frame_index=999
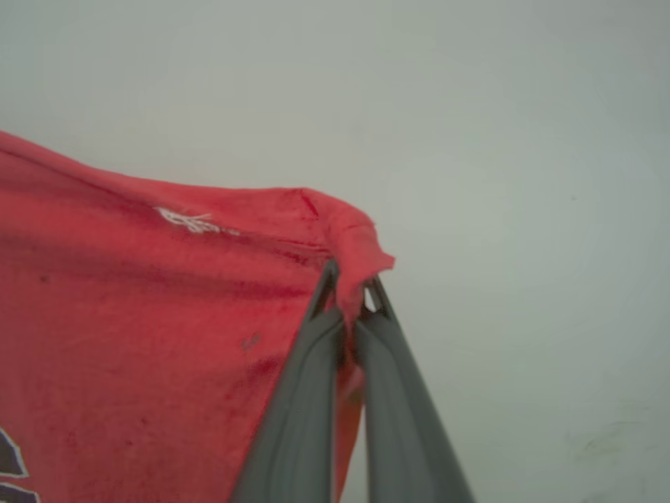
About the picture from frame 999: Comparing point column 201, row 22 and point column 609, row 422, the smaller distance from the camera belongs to point column 201, row 22.
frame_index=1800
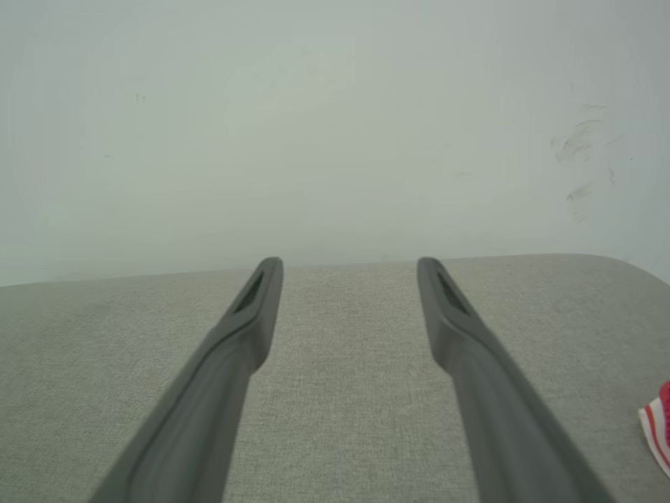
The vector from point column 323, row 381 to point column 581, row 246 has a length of 605 mm.
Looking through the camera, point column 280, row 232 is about 676 mm away.
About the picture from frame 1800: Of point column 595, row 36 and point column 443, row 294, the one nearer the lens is point column 443, row 294.
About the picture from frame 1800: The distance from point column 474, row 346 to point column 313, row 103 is 567 mm.
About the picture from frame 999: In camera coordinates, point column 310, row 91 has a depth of 311 mm.
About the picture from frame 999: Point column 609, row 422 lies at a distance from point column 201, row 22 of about 595 mm.
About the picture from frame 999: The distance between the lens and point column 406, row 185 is 315 mm.
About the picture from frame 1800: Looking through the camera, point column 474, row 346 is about 74 mm away.
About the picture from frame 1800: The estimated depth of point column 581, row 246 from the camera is 632 mm.
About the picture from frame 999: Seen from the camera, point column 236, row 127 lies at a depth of 321 mm.
